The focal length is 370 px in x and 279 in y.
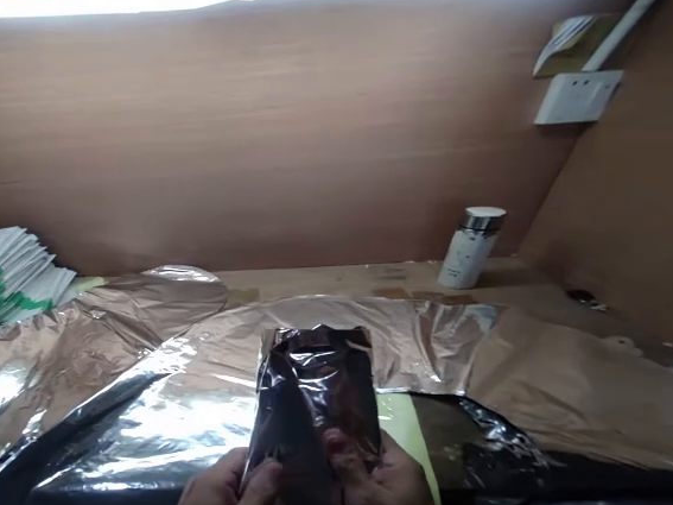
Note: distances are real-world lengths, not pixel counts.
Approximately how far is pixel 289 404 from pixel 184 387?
0.735 feet

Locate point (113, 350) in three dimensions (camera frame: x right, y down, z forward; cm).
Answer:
(-33.6, 19.6, 49.0)

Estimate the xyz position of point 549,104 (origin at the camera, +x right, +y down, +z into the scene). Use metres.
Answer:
(0.313, -0.296, 0.751)

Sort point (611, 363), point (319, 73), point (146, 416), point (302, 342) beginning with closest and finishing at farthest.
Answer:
point (302, 342) → point (146, 416) → point (611, 363) → point (319, 73)

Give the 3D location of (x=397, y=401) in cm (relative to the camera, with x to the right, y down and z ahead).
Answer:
(7.6, 24.8, 47.2)

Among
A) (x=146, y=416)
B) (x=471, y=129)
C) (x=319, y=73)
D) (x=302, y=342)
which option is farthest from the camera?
(x=471, y=129)

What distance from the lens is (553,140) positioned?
0.809 m

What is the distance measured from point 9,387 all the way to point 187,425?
26.7 cm

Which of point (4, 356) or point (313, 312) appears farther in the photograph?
point (313, 312)

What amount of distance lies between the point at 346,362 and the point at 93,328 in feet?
1.519

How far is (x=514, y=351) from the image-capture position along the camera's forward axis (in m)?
0.579

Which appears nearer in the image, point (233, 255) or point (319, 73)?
point (319, 73)

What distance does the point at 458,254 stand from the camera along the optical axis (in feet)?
2.471

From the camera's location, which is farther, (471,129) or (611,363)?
(471,129)

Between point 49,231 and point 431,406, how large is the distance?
32.26 inches

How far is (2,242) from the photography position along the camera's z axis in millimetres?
551

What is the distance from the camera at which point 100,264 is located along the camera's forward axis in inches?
29.32

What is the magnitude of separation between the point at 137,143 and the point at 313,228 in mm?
385

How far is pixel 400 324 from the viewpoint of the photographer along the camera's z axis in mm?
639

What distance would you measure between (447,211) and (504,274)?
8.14 inches

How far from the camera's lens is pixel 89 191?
66.2 centimetres

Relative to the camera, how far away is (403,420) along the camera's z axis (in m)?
0.442

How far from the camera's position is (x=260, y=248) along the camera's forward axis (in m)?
0.794
